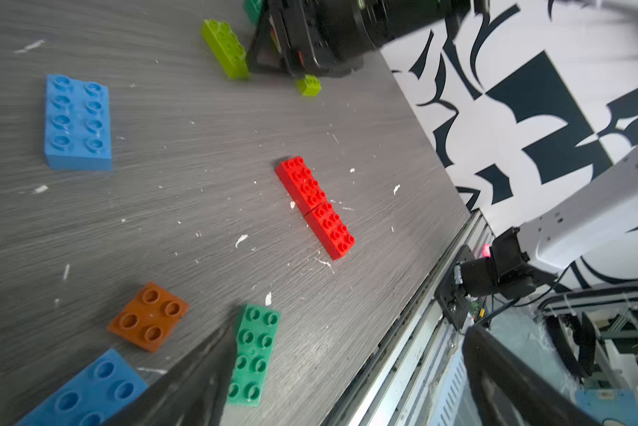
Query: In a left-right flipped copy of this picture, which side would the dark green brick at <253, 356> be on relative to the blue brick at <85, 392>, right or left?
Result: left
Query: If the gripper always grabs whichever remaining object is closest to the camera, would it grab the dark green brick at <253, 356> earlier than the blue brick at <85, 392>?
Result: no
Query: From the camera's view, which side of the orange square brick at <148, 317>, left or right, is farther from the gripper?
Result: left
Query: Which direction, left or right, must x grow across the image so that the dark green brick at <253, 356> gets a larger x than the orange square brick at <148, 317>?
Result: right
